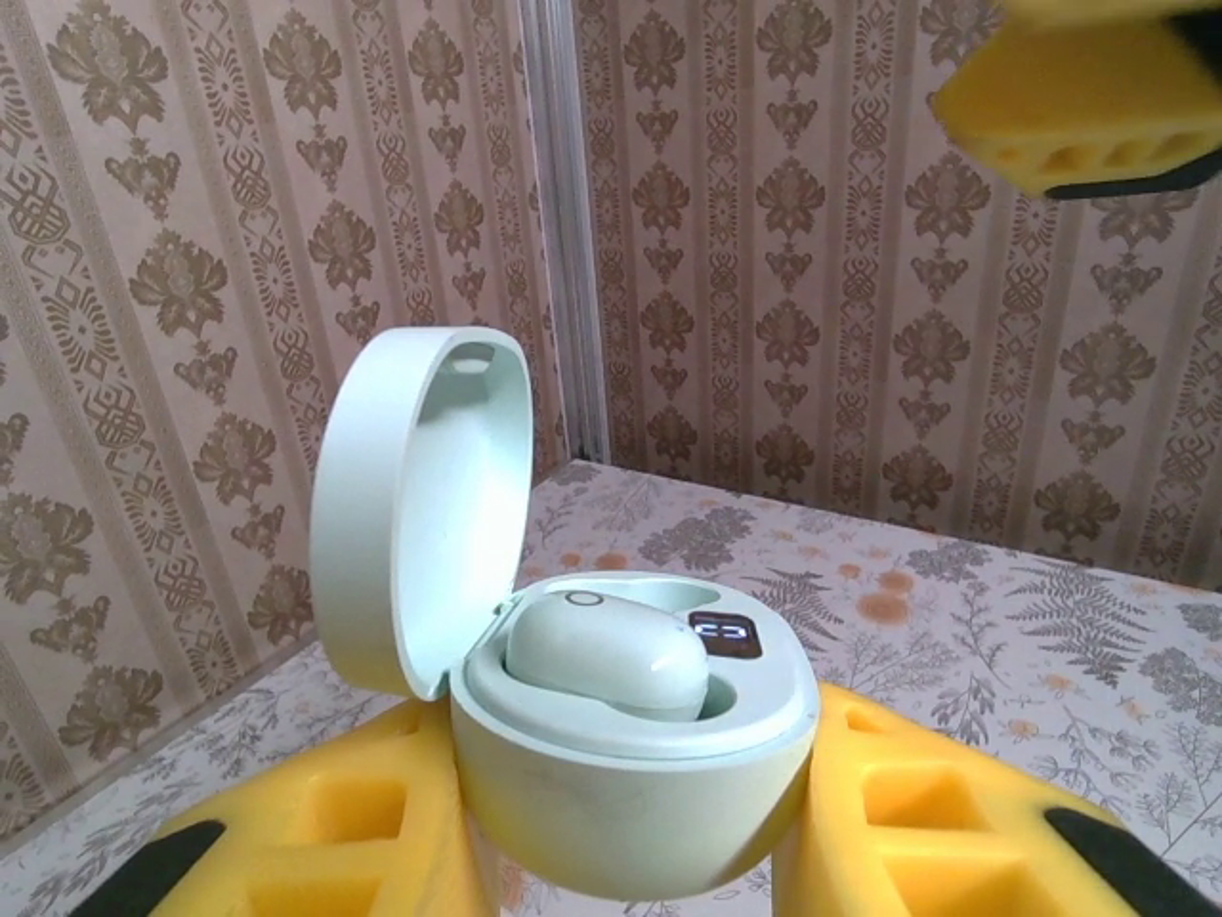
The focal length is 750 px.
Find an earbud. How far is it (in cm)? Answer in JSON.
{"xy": [592, 644], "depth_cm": 7.8}
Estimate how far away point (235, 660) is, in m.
0.602
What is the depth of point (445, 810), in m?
0.068
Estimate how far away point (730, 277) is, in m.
0.773
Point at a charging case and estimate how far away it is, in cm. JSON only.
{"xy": [621, 807], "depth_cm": 6.9}
